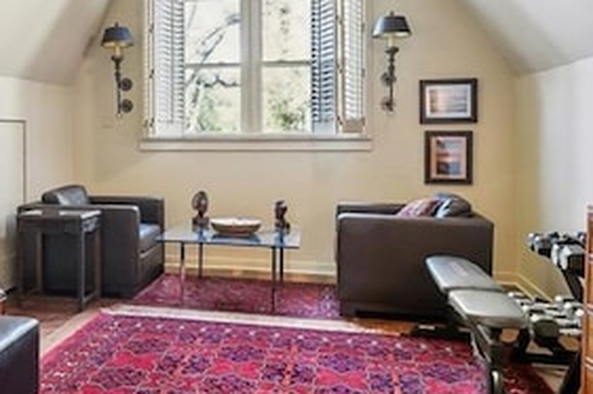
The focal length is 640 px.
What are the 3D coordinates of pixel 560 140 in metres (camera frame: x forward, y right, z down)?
(4.66, 1.70, -0.41)

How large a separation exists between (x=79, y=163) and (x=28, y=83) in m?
1.11

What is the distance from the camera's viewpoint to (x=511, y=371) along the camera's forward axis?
3690 millimetres

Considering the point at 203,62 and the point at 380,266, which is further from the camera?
the point at 203,62

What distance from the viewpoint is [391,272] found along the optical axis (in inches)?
173

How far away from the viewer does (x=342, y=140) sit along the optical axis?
5574mm

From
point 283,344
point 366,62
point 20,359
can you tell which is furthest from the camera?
point 366,62

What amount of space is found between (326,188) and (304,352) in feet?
7.07

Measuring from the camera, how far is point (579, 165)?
4.35 meters

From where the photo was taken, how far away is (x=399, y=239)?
438 centimetres

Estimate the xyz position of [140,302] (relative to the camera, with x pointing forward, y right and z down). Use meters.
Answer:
(4.53, -1.13, 0.75)

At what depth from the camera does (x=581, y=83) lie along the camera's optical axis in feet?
14.0

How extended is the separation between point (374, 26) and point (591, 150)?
197cm

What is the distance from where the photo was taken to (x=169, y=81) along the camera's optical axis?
213 inches

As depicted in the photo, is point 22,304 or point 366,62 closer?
point 22,304

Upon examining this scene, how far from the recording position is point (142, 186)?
18.8 feet

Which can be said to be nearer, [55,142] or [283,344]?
[283,344]

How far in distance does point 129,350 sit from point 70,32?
9.42 ft

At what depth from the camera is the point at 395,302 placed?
14.5ft

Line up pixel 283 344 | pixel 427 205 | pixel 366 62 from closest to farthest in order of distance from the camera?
pixel 283 344
pixel 427 205
pixel 366 62

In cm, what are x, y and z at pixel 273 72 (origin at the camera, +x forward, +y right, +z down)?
(569, -22, -112)

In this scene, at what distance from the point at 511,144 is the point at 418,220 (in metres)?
1.63

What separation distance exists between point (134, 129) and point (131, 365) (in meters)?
2.87
